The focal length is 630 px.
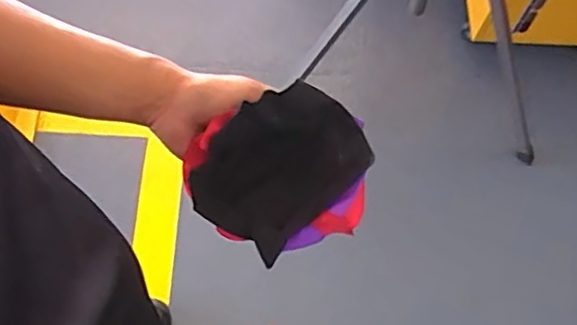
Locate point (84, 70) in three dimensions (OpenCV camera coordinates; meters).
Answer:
(-0.164, -0.074, 0.504)

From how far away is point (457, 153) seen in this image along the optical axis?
1.81 m

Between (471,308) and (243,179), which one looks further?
(471,308)

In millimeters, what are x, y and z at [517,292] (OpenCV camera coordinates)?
(610, 345, 1700)

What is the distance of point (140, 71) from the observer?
1.695 ft

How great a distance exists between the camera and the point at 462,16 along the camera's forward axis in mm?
1750

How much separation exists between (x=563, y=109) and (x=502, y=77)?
234 millimetres

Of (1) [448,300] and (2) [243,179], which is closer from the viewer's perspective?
(2) [243,179]

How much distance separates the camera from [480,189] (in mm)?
1801

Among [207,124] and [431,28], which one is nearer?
[207,124]

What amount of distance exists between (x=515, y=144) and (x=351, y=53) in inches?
19.79

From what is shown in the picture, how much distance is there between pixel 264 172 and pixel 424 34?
1.23m

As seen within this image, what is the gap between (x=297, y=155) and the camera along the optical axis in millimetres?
565

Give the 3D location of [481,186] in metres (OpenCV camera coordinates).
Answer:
(0.545, 0.067, 1.798)

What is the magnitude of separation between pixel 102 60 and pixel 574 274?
1506mm

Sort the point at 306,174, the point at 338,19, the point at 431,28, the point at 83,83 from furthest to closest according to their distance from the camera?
the point at 431,28 → the point at 338,19 → the point at 306,174 → the point at 83,83

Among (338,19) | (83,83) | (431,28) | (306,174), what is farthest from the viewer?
(431,28)

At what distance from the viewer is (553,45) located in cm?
179.2

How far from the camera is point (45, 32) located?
1.631 feet

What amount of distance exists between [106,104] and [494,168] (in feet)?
4.75

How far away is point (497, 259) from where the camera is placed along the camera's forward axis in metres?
1.74

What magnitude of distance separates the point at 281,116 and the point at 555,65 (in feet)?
5.00

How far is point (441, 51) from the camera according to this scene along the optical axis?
5.549 ft
